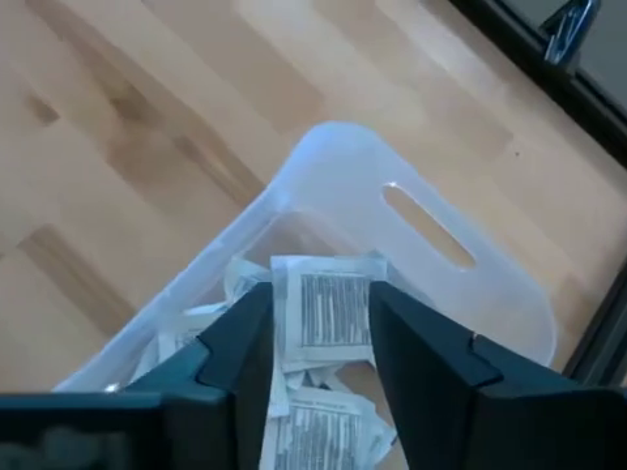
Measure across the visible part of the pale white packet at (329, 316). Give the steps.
True size ≈ 5.2 cm
Endpoints: (329, 257), (329, 360)
Size in the image = 360 − 257 = 103 px
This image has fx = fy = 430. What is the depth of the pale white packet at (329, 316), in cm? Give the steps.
Depth = focal length × true size / size in the image = 430 × 5.2 / 103 = 21.7 cm
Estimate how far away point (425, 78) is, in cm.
30.1
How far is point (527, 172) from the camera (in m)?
0.299
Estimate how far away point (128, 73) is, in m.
0.255
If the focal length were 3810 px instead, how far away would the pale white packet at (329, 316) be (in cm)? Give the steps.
Depth = focal length × true size / size in the image = 3810 × 5.2 / 103 = 192.3 cm
